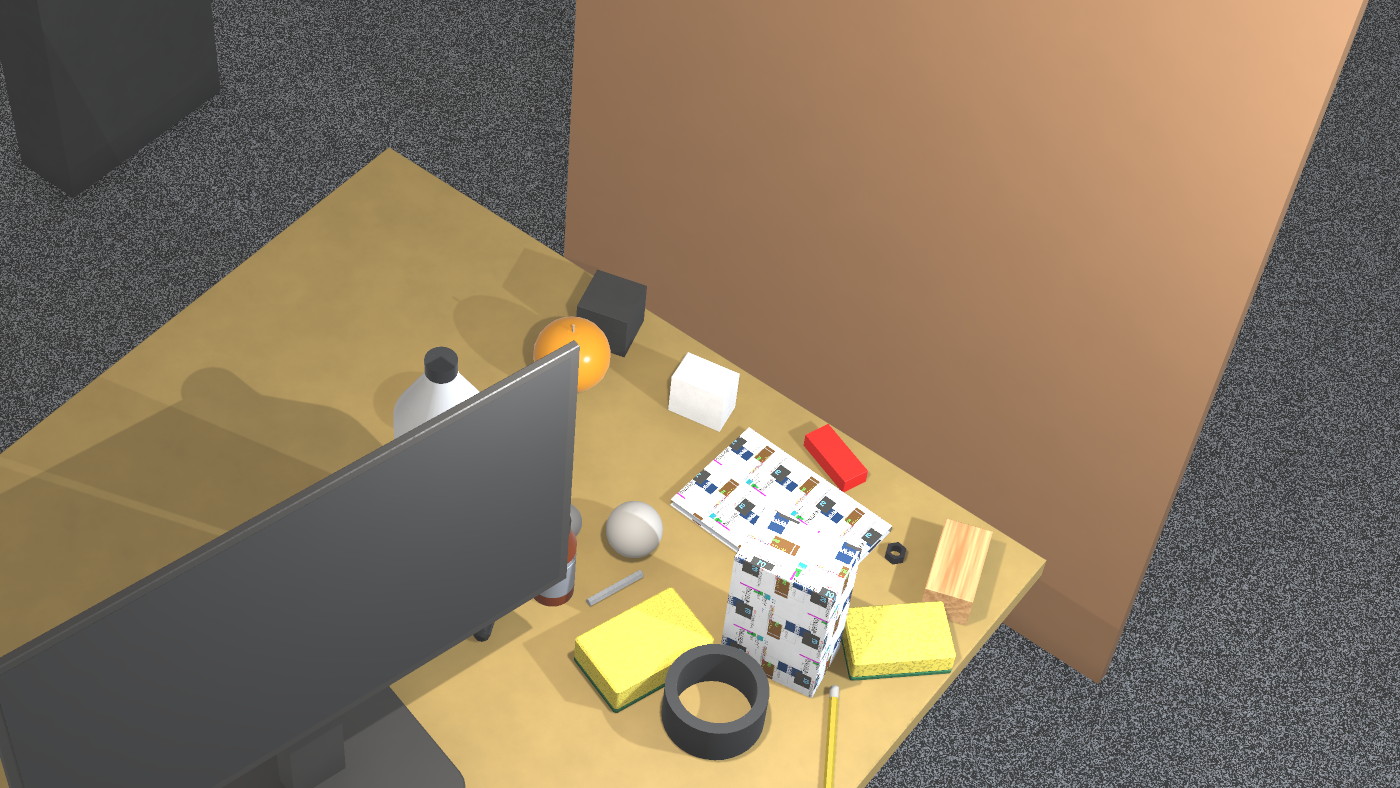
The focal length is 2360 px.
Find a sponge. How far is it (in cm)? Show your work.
Pixel: (638, 648)
Edges: (588, 679), (697, 619)
Apparent span = √((697 − 588)² + (679 − 619)²) = 124 px
Actual span ≈ 12.0 cm
Depth = focal length × actual span ÷ apparent span = 2360 × 12.0 ÷ 124 = 228.4 cm
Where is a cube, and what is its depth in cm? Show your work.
Pixel: (614, 309)
Edges: (583, 295), (640, 325)
Apparent span = √((640 − 583)² + (325 − 295)²) = 64 px
Actual span ≈ 6.8 cm
Depth = focal length × actual span ÷ apparent span = 2360 × 6.8 ÷ 64 = 250.8 cm
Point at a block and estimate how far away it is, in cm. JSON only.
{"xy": [957, 568], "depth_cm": 232.3}
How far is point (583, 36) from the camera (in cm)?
293.2
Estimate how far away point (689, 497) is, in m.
2.393
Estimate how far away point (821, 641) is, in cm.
218.9
